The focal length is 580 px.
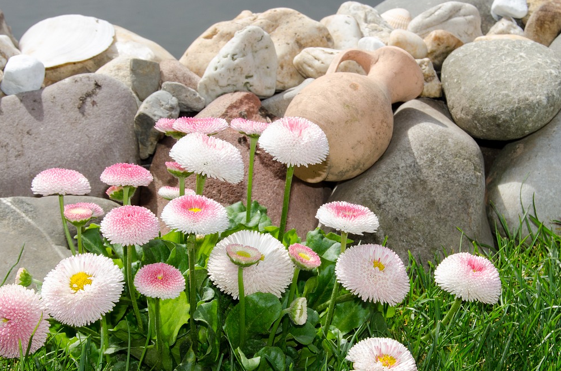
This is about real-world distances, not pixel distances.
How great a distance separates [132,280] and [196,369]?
0.32 meters

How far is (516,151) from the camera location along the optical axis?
3143 mm

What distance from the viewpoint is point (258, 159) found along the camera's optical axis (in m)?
2.82

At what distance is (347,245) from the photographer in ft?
7.96

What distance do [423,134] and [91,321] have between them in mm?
1918

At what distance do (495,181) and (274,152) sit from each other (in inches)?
73.2

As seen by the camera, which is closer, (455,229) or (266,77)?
(455,229)

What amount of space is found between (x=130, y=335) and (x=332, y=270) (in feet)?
2.16

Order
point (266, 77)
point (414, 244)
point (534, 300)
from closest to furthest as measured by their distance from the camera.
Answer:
point (534, 300) → point (414, 244) → point (266, 77)

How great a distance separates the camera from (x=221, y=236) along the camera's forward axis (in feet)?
6.32

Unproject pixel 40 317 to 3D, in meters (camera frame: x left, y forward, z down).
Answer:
(0.64, 1.55, 0.35)

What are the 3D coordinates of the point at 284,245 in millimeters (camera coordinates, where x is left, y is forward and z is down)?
(-13, 1969, 201)

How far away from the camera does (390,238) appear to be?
2.66 m

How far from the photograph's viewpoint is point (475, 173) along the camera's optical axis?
111 inches

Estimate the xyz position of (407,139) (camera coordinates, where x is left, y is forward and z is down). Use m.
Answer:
(-0.61, 2.82, -0.22)

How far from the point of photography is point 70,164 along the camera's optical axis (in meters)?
2.84

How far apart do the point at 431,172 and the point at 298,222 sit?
0.66 metres

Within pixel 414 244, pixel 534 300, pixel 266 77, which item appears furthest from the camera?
pixel 266 77

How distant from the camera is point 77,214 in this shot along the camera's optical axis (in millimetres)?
1660

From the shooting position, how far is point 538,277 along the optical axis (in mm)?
2274

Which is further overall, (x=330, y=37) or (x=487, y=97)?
(x=330, y=37)

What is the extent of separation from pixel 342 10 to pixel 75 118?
222cm
